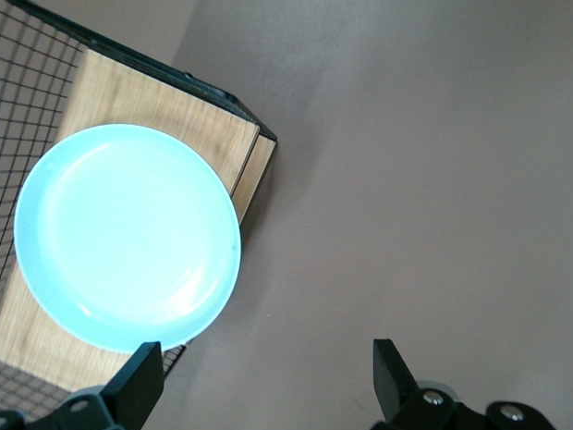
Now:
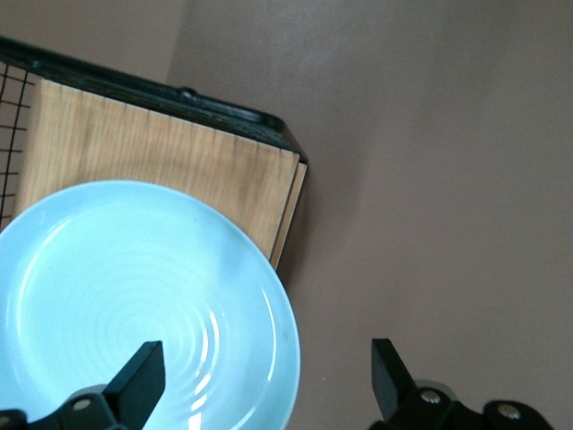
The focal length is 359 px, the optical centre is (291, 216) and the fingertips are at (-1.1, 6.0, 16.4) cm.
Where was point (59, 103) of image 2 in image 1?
[98, 67]
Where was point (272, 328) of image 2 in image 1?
[225, 241]
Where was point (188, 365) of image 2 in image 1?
[167, 262]
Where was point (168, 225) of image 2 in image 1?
[164, 161]
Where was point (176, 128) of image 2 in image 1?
[177, 96]
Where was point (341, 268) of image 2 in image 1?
[293, 227]
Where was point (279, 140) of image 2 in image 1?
[242, 113]
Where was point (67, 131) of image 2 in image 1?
[101, 88]
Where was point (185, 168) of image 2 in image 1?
[180, 125]
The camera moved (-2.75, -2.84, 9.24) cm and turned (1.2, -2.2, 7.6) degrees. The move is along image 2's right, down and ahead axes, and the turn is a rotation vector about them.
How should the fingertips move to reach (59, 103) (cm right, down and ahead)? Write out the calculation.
Same point in image 1: (98, 67)
Lens distortion: small
Without the rotation = (98, 67) rotated by (-1.2, 2.2, -7.6) degrees = (100, 104)
Shift in x = 100 - 59 = 41 px
Pixels from centre = 100 - 291 = -191 px
Depth = (focal length · move right - pixels from centre · move ahead) / shift = (359 · (-2.75) - (-191) · 9.24) / 41 = (-987.25 - (-1764.84)) / 41 = 777.59 / 41 = 19.0 cm
Right of the camera ≈ -12.5 cm
Down from the camera ≈ -6.0 cm
Offset = (right, down, depth) - fingertips = (-12.5, -6.0, 19.0) - (-1.1, 6.0, 16.4) = (-11.4, -12.0, 2.6) cm
If I closed now, would that point be between the fingertips? no
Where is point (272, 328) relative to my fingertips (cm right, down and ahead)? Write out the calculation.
Same point in image 1: (225, 241)
Lens distortion: small
Without the rotation = (225, 241) rotated by (-1.2, 2.2, -7.6) degrees = (243, 256)
Shift in y = 256 - 328 = -72 px
Pixels from centre = 256 - 216 = 40 px
Depth = (focal length · move down - pixels from centre · move ahead) / shift = (359 · (-2.84) - 40 · 9.24) / (-72) = (-1019.56 - 369.6) / (-72) = -1389.16 / (-72) = 19.3 cm
Right of the camera = (x - centre x) · depth / focal length = (272 - 291) · 19.3 / 359 = -1.0 cm
Down from the camera = (y - centre y) · depth / focal length = (328 - 216) · 19.3 / 359 = 6.0 cm
Offset = (right, down, depth) - fingertips = (-1.0, 6.0, 19.3) - (-1.1, 6.0, 16.4) = (0.1, 0.0, 2.9) cm
If I closed now, would that point be between the fingertips? no
